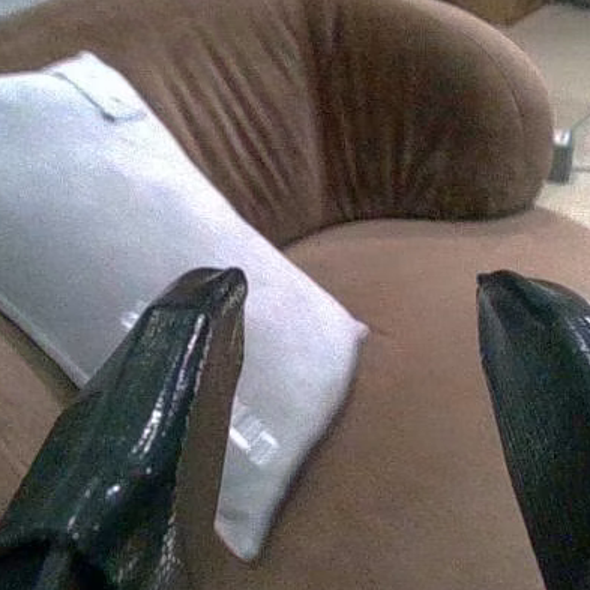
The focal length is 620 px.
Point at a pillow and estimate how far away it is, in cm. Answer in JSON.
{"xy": [42, 185], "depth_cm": 46.3}
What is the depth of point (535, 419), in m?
0.08
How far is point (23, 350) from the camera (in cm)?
45.9
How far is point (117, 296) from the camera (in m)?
0.46
